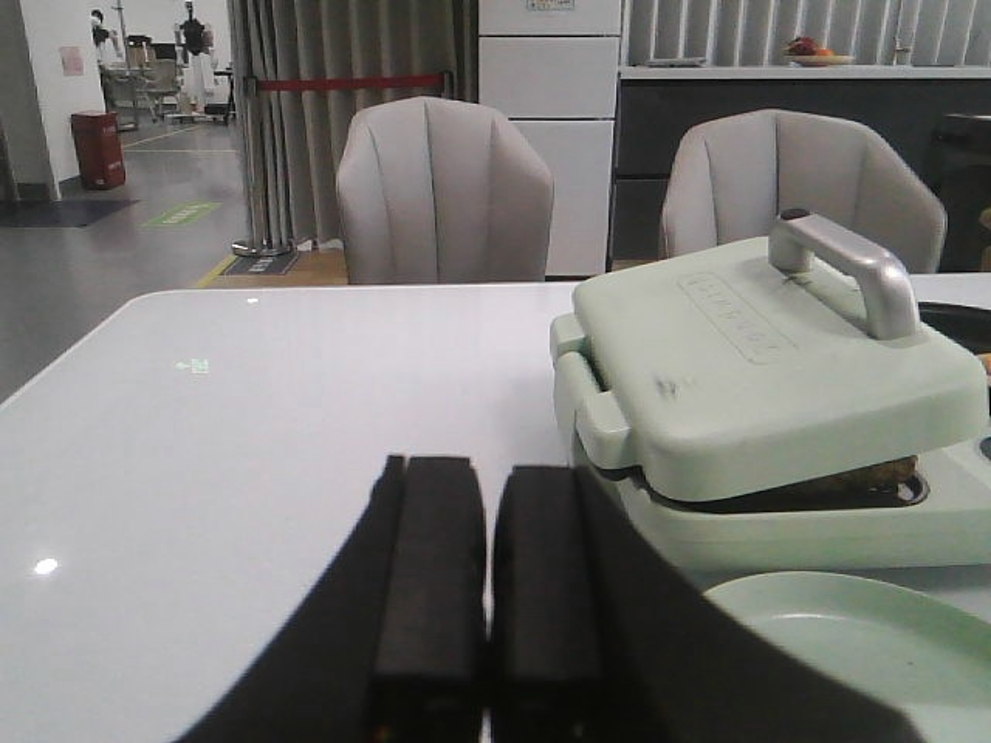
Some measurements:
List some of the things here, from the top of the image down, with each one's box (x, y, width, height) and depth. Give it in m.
beige upholstered chair: [338, 98, 215, 185]; 1.746 m
beige upholstered chair: [661, 110, 285, 162]; 1.377 m
light green sandwich maker: [551, 211, 440, 359]; 0.388 m
light green plate: [706, 571, 285, 172]; 0.349 m

